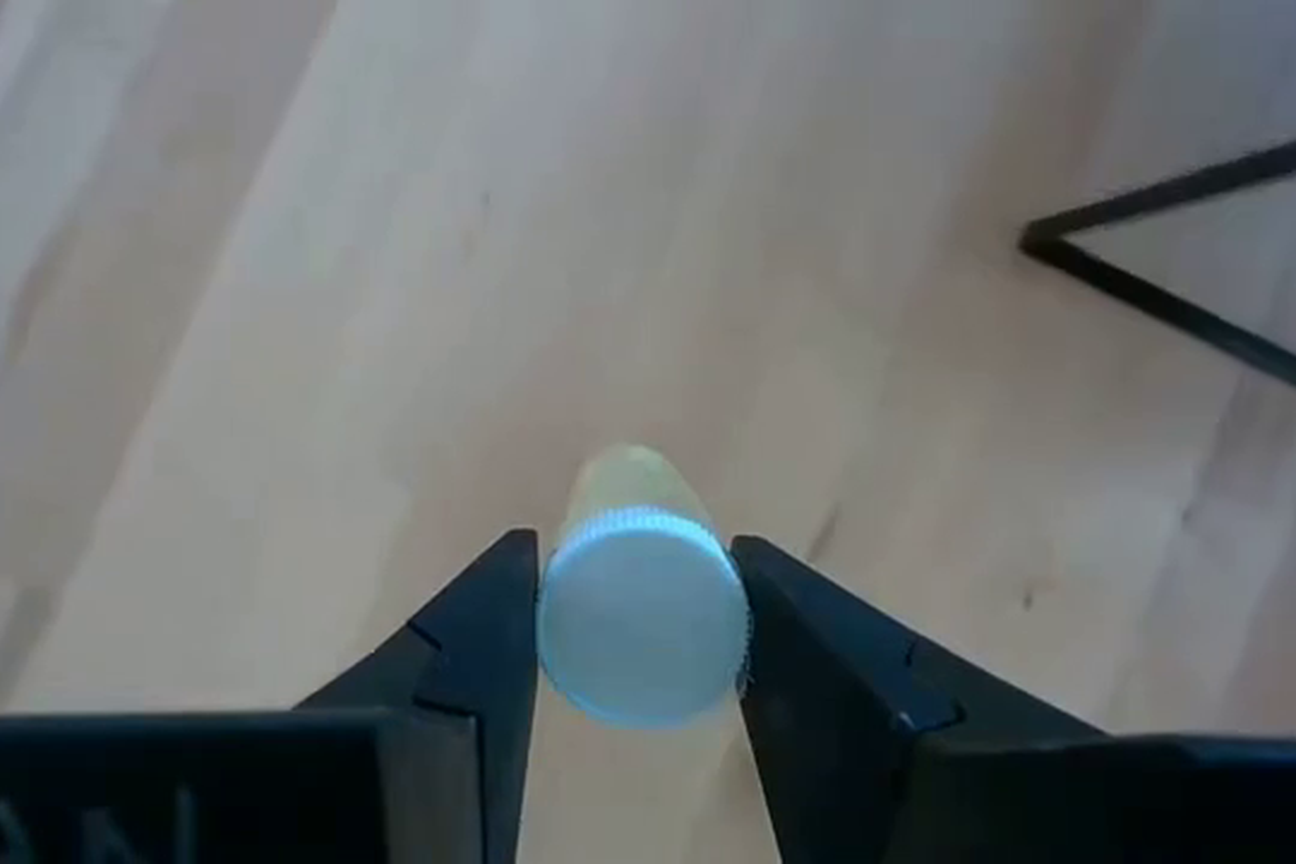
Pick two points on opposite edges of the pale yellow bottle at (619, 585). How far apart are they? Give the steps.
True size ~ 2.4 cm
Opposite edges: (541, 585), (742, 585)
Size in the image = 742 - 541 = 201 px
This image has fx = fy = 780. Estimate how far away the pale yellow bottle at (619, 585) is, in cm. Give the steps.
Distance = focal length * true size / size in the image = 780 * 2.4 / 201 = 9.3 cm
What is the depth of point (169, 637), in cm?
26.6
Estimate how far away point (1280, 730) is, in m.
0.32
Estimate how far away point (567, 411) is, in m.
0.28
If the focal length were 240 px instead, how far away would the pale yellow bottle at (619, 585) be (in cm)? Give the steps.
Distance = focal length * true size / size in the image = 240 * 2.4 / 201 = 2.9 cm
